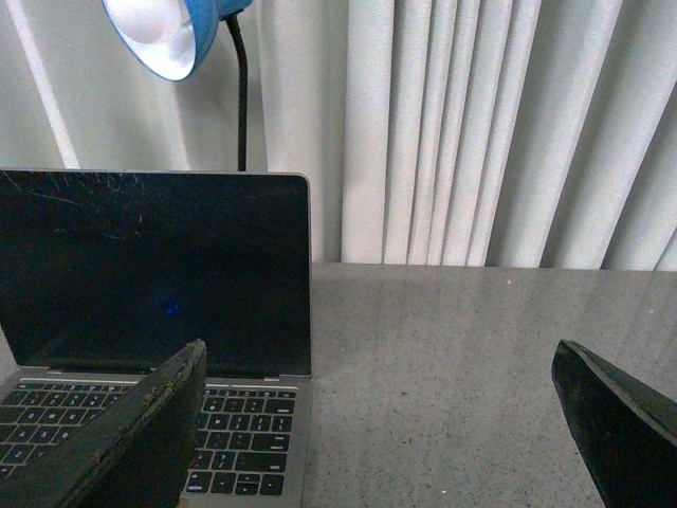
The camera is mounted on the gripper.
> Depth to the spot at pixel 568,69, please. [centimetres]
around 48.7 centimetres
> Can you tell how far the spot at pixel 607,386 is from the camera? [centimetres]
around 8.2 centimetres
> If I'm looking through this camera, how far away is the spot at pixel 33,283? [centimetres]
around 37.8 centimetres
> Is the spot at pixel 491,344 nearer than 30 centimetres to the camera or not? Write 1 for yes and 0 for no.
0
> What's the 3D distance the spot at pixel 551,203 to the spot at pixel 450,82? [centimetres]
around 22.8 centimetres
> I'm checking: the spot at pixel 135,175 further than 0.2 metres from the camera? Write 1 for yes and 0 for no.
1
